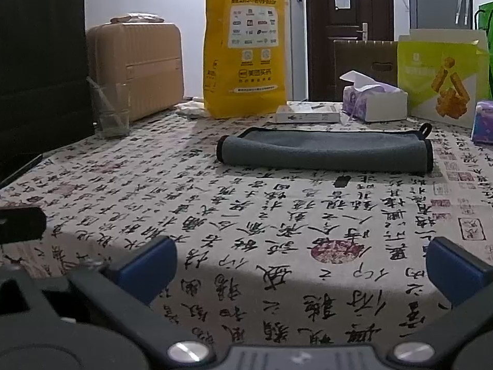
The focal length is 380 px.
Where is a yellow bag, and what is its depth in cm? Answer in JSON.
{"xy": [245, 13], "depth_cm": 78.5}
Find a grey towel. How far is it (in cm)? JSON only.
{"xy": [263, 148], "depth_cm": 51.5}
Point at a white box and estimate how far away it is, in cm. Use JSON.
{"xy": [295, 113], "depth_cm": 78.3}
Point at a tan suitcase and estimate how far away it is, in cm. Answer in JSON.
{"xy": [137, 55], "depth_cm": 80.7}
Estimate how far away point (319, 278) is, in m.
0.272
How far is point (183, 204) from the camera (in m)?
0.405
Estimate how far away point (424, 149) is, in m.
0.472
